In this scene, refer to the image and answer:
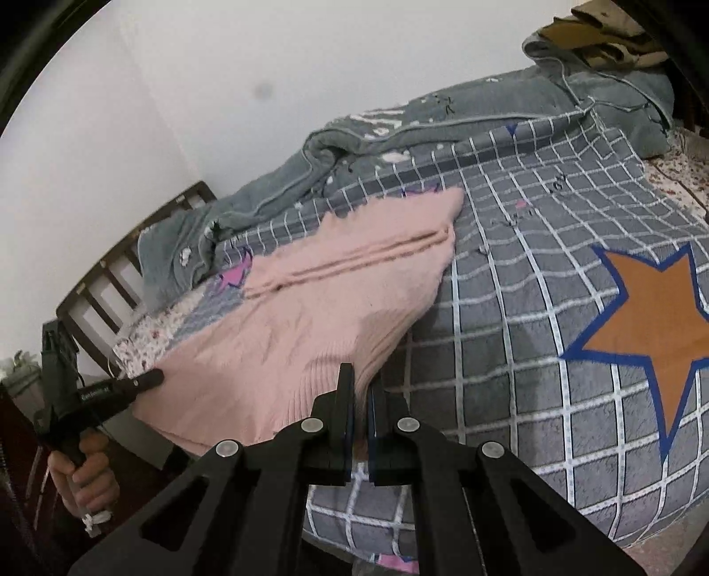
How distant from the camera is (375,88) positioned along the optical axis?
718 millimetres

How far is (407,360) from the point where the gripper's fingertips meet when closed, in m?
0.102

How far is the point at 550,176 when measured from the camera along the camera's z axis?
1.063 ft

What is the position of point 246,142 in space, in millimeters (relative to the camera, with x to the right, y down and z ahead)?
(-497, -703, 976)

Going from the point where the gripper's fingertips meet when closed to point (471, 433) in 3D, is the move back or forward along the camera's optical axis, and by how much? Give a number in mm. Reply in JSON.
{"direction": "forward", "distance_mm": 35}

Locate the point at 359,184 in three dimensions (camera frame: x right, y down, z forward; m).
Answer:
(-0.001, -0.258, 0.560)

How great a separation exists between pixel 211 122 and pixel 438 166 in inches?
43.70

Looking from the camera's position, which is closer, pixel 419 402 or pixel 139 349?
pixel 419 402

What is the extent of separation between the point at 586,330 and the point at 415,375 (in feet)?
0.464

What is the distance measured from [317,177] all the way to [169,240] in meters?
0.633

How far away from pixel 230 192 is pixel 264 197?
0.686 meters

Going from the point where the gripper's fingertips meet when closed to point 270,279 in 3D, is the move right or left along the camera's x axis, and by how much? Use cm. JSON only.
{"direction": "left", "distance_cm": 15.2}

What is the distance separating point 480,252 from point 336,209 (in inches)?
15.95

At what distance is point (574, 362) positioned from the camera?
145 mm

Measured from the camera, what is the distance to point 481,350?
19.3 cm

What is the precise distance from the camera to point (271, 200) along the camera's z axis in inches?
26.44

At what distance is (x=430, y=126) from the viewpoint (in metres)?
0.480

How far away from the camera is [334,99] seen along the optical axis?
0.781 m

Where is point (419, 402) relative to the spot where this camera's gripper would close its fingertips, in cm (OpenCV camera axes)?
(4.4, 4.0, 6.6)

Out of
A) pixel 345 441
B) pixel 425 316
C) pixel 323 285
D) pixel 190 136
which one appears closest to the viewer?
pixel 345 441

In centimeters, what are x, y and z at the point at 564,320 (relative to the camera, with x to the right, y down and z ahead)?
(15.4, 1.4, 16.4)

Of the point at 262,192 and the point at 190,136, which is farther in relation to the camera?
the point at 190,136

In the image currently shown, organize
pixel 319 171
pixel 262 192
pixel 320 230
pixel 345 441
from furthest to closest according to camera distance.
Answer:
pixel 262 192 > pixel 319 171 > pixel 320 230 > pixel 345 441

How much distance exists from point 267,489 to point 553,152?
2.029 ft

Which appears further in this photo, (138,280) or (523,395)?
(138,280)

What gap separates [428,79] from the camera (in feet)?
2.118

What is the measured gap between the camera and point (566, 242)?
213mm
